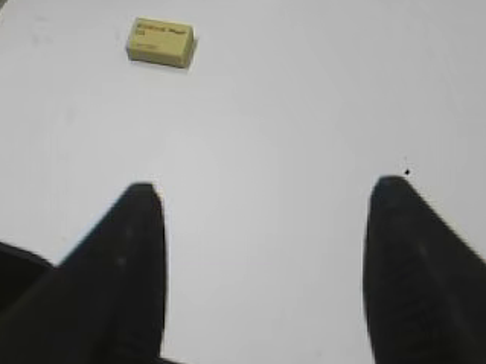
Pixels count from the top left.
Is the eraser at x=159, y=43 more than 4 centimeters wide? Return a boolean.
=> False
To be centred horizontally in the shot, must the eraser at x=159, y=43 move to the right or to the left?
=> right
